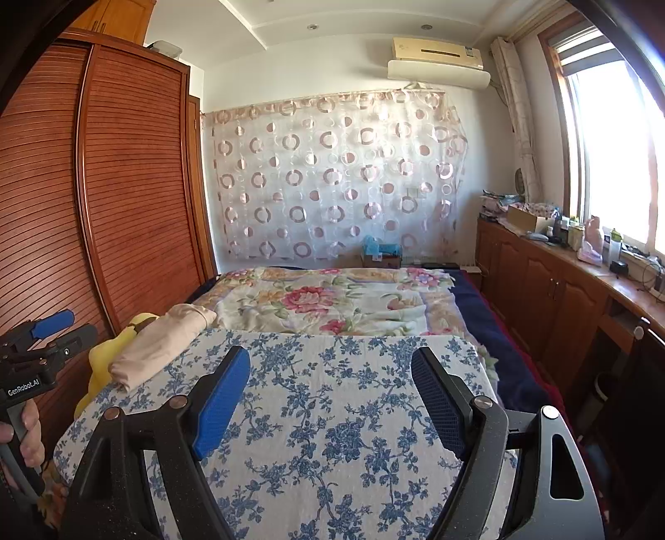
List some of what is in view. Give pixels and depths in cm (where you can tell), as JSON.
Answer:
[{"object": "folded beige garment", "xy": [160, 343]}, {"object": "floral blanket", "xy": [333, 299], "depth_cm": 128.3}, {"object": "yellow plush toy", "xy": [104, 357]}]

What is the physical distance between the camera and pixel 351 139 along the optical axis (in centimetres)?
183.1

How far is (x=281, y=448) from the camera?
31.5 cm

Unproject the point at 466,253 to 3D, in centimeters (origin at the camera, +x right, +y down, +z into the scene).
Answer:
(122.3, -26.3, 208.0)

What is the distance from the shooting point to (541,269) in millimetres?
1112

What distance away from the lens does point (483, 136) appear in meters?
1.66

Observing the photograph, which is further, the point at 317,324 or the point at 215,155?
the point at 215,155

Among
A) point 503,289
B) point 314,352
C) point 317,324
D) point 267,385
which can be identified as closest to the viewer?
point 267,385

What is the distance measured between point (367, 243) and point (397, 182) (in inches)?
22.31

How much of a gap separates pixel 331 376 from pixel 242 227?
2.05 m

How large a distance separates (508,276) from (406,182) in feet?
3.54

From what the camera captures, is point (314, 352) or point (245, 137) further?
point (245, 137)

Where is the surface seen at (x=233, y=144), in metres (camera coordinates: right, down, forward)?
(-0.851, -1.217, 1.915)

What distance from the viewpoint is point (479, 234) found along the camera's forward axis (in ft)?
6.38

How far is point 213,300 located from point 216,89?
2.02 meters

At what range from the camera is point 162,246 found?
3.367 feet

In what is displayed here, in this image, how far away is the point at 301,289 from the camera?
1391mm

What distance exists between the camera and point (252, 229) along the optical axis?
7.244 feet
